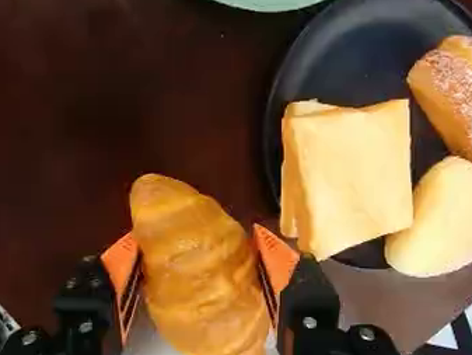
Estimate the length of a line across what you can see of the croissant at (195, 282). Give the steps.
Actual size ≈ 5.8 cm
Edge pixels: (144, 294), (255, 270)
Size in pixels = √((255 − 144)² + (294 − 270)²) = 114 px
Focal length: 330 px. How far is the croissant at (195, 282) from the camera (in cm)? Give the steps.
Distance = focal length × actual size / size in pixels = 330 × 5.8 / 114 = 16.8 cm
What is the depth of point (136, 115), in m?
0.263
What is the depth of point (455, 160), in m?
0.296
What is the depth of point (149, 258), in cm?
16.6
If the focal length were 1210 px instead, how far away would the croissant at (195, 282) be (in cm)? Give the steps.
Distance = focal length × actual size / size in pixels = 1210 × 5.8 / 114 = 61.6 cm
